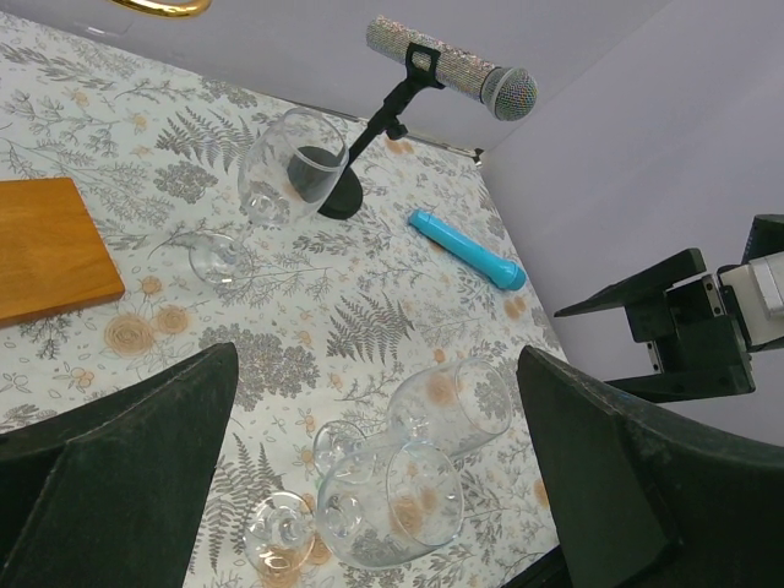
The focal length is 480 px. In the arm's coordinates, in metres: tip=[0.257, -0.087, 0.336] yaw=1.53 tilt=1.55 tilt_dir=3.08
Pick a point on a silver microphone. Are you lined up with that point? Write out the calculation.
Silver microphone: at (505, 91)
Going straight down, the gripper lands at: (119, 534)
Offset right in the picture ≈ 0.161 m
Offset up in the picture ≈ 0.365 m
Picture right, in the arm's axes = (cos(yaw), sin(yaw)) = (cos(1.53), sin(1.53)) = (0.041, 0.999)
Picture up, in the arm's axes = (-sin(yaw), cos(yaw)) = (-0.999, 0.041)
Move = offset right × picture right + offset up × picture up = 0.161 × (0.041, 0.999) + 0.365 × (-0.999, 0.041) = (-0.358, 0.176) m
Target = tip + move = (0.257, -0.087) + (-0.358, 0.176) = (-0.101, 0.089) m
Distance to move = √((-0.358)² + 0.176²) = 0.399 m
Lined up (within 0.02 m)? 0.399 ≥ 0.02, so no
